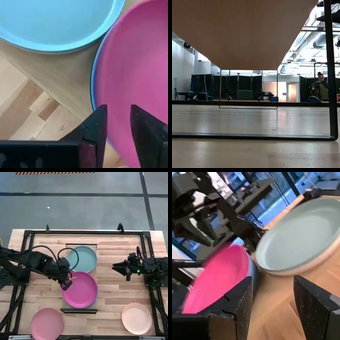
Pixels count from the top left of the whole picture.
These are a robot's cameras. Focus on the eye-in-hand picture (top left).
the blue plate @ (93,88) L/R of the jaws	left
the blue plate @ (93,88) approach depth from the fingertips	4cm
